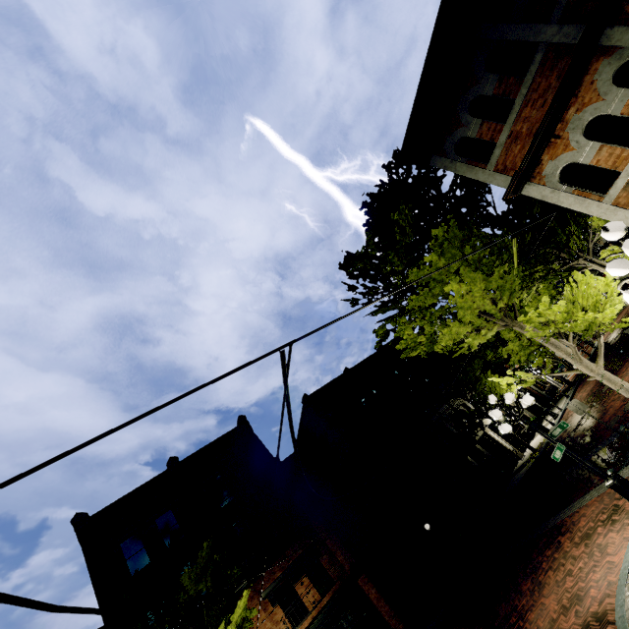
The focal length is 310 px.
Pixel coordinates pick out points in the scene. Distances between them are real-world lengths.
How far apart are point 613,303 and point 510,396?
315cm

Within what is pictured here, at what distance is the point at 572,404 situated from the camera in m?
9.47

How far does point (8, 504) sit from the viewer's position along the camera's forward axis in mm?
74125

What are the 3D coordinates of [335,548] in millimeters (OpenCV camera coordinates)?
(1192, 13218, 17734)

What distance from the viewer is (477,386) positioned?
71.2ft

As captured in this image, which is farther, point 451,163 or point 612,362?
point 612,362

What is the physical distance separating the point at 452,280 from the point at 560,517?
9.76m

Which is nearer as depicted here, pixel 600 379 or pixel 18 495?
pixel 600 379

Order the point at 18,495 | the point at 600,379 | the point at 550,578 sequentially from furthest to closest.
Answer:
the point at 18,495, the point at 550,578, the point at 600,379

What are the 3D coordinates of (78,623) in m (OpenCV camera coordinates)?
(-53.92, 70.52, 71.75)

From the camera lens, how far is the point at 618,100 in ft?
21.7

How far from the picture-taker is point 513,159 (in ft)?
27.2

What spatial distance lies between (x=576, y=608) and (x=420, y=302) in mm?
7938

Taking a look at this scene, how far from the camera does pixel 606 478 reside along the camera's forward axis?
7.08 meters

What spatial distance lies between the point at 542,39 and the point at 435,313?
270 inches

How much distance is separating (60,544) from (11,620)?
47.1ft

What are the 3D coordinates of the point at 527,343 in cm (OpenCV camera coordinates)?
(653, 89, 966)

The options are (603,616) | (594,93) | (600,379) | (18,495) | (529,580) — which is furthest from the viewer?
(18,495)

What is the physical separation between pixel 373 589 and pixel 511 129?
2102 cm

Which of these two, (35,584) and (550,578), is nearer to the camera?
(550,578)

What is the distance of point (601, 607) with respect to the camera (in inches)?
253

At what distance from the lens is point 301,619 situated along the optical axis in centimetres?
1553

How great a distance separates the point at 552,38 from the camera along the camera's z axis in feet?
22.8
